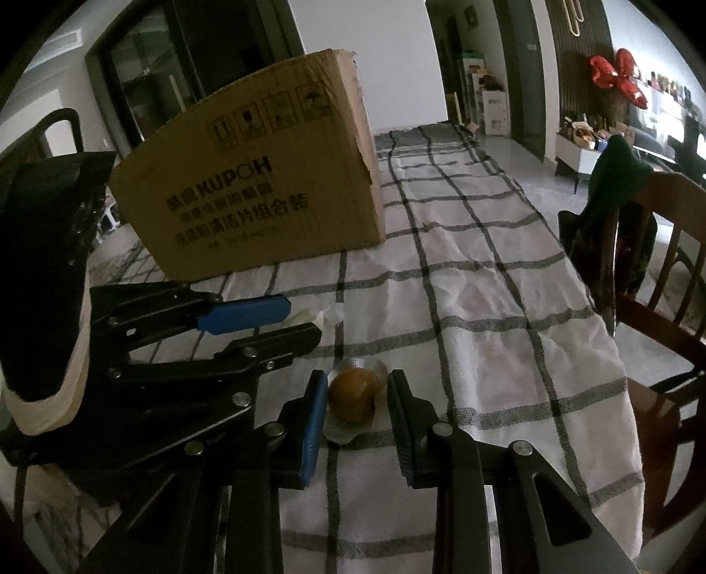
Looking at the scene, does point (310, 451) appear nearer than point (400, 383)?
Yes

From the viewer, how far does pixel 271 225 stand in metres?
0.194

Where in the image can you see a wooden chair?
[662,274]

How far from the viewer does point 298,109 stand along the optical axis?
128 millimetres

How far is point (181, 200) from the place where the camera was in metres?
0.173

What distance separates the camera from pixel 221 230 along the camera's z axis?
7.77 inches

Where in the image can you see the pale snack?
(309,316)

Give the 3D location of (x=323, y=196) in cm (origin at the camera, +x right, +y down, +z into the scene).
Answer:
(-2.3, -7.4, 17.5)

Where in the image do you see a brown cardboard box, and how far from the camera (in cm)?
[261, 177], 16.3 cm

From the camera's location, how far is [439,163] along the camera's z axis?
12.15 inches

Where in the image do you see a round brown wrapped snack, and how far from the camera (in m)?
(351, 396), 0.115 m

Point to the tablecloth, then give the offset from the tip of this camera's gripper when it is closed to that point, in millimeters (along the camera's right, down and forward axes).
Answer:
[508,310], offset (87, -33, 12)

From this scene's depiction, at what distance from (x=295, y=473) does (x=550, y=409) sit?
114mm

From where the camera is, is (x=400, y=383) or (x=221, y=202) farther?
(x=221, y=202)

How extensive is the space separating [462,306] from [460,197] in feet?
0.466

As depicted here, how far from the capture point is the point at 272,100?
0.123 m

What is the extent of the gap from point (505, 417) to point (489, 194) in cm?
21.4

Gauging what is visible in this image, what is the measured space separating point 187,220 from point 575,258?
39.8cm

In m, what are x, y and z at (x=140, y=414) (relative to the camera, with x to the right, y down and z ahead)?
(-0.072, 0.036, 0.063)

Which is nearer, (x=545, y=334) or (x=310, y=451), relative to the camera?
(x=310, y=451)

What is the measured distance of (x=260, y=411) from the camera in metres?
0.137

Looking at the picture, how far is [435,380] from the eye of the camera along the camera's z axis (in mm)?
126
